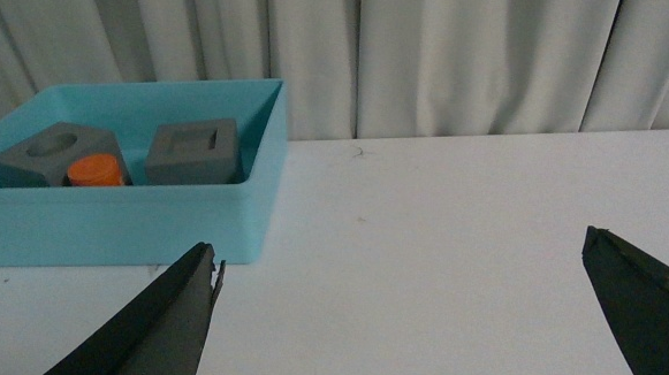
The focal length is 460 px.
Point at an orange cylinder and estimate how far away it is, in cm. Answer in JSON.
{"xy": [98, 169], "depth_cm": 46.1}
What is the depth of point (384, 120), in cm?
65.8
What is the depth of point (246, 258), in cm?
46.1
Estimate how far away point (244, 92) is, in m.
0.598
